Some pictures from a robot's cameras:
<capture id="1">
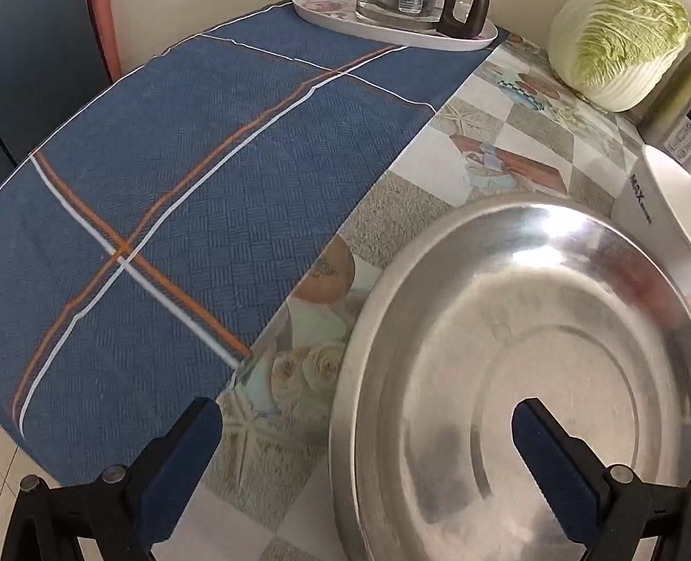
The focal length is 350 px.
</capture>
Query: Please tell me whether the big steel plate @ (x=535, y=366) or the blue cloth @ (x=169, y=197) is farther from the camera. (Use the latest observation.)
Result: the blue cloth
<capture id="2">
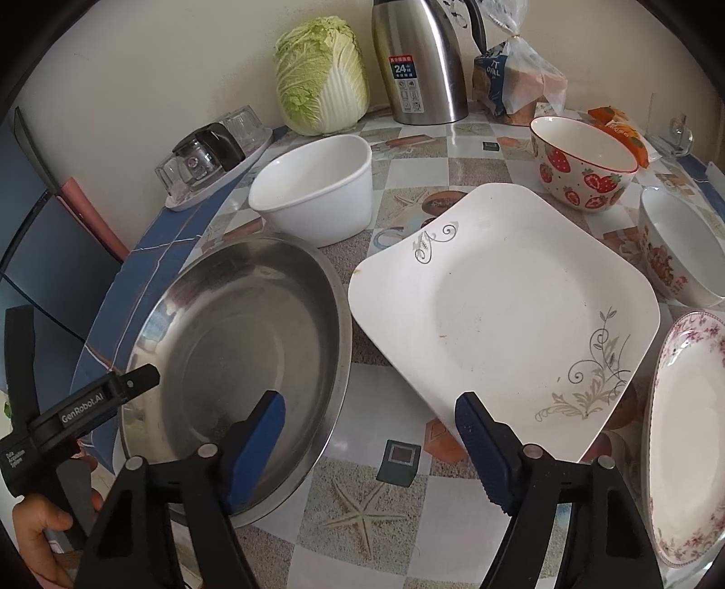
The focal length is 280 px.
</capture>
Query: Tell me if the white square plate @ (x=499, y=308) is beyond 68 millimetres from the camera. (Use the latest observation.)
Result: yes
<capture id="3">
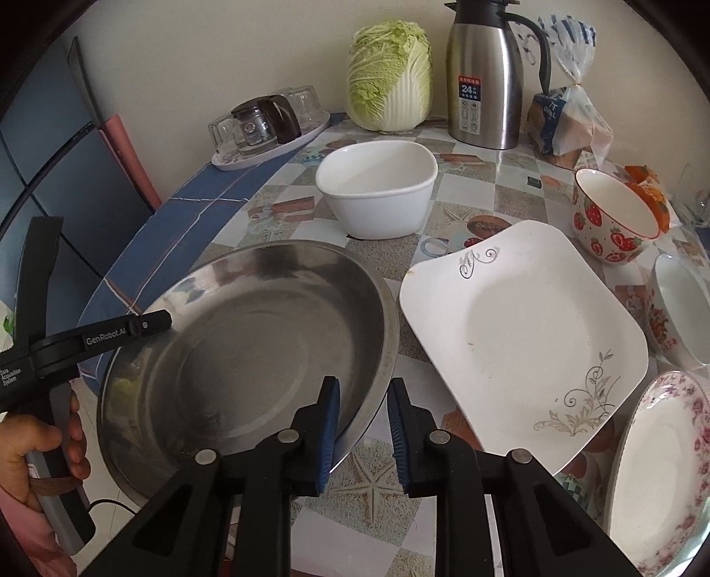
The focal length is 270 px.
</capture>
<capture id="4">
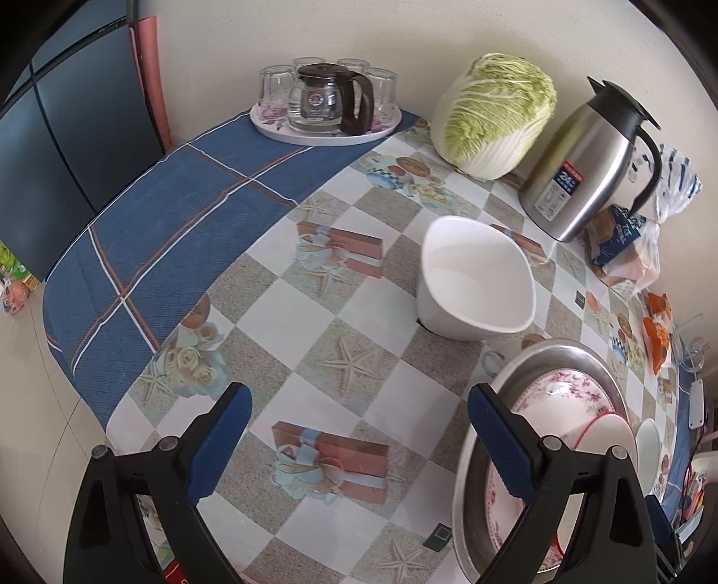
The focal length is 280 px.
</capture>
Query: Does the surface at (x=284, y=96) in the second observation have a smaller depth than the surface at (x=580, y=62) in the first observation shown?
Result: no
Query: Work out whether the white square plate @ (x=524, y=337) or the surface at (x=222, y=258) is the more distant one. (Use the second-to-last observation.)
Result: the surface at (x=222, y=258)
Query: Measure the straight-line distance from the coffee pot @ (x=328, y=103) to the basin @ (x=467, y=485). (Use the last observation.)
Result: 469 millimetres
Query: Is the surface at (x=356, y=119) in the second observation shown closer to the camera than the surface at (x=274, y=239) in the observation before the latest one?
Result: no
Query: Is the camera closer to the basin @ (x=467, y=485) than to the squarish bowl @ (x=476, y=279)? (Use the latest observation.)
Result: yes
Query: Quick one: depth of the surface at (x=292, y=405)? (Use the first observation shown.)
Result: 130 millimetres
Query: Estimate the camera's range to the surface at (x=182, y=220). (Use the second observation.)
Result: 386 millimetres
